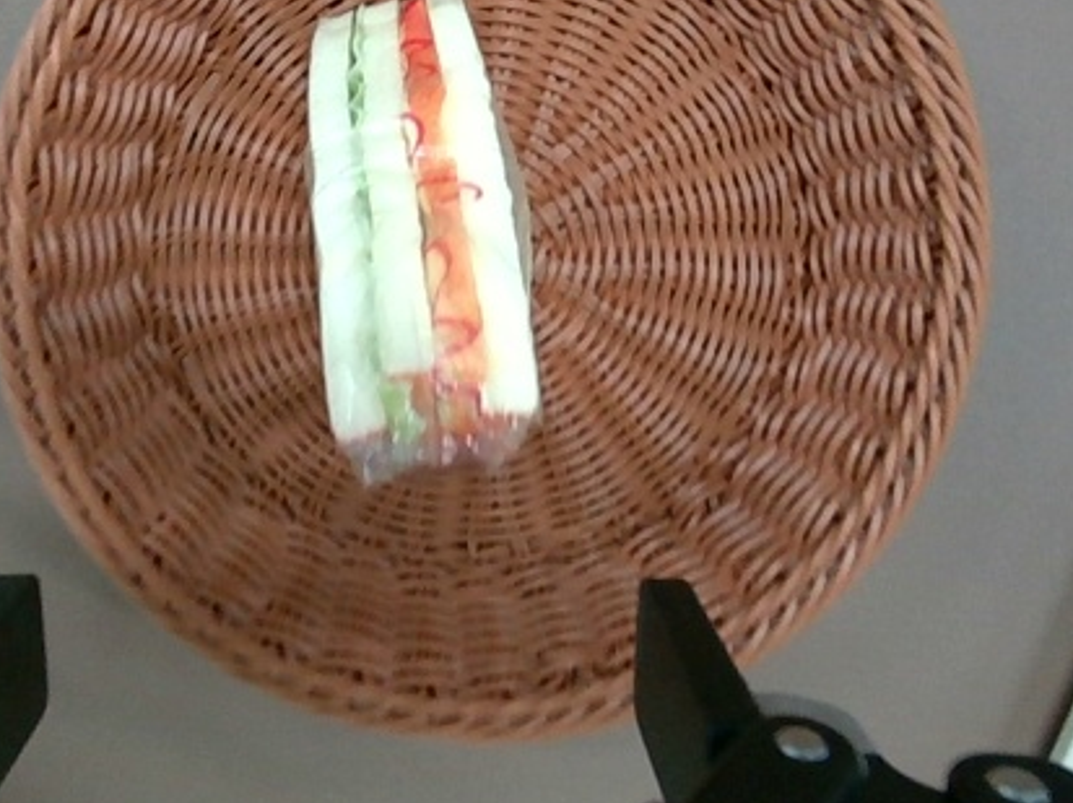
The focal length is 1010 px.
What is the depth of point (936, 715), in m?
0.363
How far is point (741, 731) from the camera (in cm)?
11.0
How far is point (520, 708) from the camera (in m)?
0.303
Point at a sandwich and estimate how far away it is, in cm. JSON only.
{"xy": [416, 261], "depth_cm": 23.5}
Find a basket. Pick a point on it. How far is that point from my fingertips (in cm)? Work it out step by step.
Where the fingertips would meet: at (347, 593), depth ≈ 16.3 cm
Basket: at (752, 232), depth ≈ 33.2 cm
Ahead = object depth − fingertip depth = 33.2 − 16.3 = 16.9 cm
Right of the fingertips ≈ 12.1 cm
Down from the fingertips ≈ -6.5 cm
Straight-line distance = √(ahead² + right² + down²) = √(16.9² + 12.1² + (-6.5)²) = 21.8 cm
